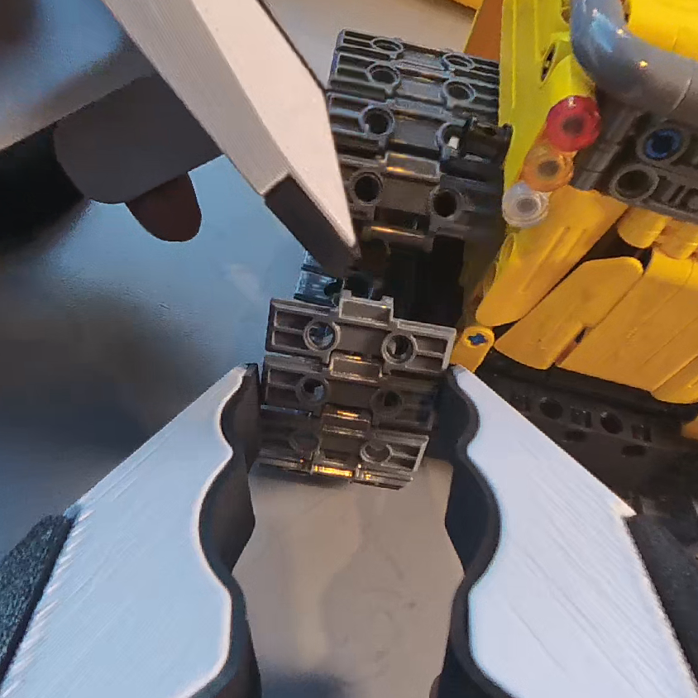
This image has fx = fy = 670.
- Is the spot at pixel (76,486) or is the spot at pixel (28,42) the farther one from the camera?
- the spot at pixel (76,486)
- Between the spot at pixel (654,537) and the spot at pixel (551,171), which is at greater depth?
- the spot at pixel (551,171)
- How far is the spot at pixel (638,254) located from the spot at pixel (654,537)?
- 6.1 cm
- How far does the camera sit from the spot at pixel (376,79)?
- 14.8 cm
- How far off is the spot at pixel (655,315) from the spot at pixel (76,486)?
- 13.9 cm
